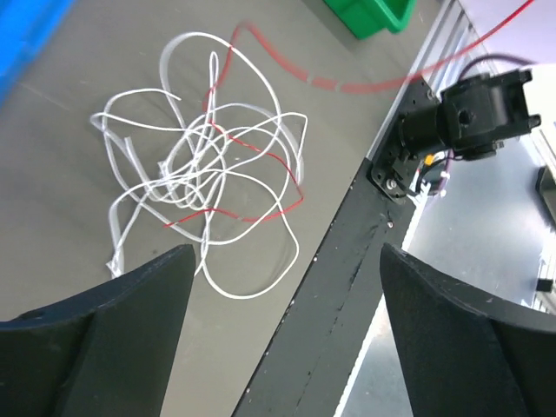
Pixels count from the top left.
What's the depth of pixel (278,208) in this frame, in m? Looks like 0.36 m.
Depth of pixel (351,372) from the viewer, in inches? I'd estimate 16 in.
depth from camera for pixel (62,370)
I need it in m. Around 0.06 m.
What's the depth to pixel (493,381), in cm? That's 7 cm.
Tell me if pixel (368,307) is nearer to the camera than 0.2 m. nope
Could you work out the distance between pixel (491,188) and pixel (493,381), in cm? Roughly 65 cm.
